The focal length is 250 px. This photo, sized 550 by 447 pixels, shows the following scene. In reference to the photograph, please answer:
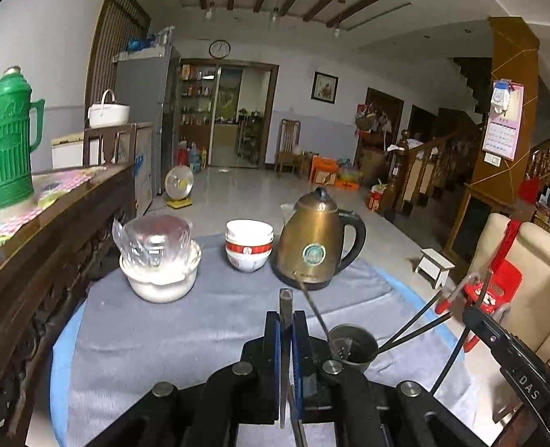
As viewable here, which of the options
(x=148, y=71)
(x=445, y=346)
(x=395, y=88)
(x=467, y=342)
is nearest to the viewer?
(x=445, y=346)

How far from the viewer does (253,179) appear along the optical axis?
4.011 metres

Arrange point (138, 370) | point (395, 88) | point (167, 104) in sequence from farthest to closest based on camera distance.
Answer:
point (395, 88), point (167, 104), point (138, 370)

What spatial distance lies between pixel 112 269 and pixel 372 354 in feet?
2.478

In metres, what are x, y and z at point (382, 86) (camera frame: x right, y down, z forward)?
(2.207, -2.956, 4.454)

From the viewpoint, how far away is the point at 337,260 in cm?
61.9

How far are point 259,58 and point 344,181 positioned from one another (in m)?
2.760

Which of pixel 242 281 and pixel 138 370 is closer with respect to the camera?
pixel 138 370

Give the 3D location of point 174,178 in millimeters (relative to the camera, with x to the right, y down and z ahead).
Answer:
(-1029, -477, 2437)

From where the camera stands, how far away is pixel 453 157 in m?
2.989

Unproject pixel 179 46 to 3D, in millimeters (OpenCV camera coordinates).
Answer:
(-1696, -3227, 3500)

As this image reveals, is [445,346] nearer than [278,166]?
Yes

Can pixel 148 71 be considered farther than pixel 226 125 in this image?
No

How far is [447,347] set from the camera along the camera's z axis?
43.3 centimetres

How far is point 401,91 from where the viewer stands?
4.522 metres

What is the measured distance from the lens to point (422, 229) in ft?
8.729

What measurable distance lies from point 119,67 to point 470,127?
19.622 feet

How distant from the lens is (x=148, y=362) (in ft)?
1.139

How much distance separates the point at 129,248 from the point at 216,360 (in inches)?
10.42

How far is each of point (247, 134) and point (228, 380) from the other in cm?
514.4

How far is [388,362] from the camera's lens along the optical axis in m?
0.409

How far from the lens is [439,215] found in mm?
2704

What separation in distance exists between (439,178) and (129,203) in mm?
3723
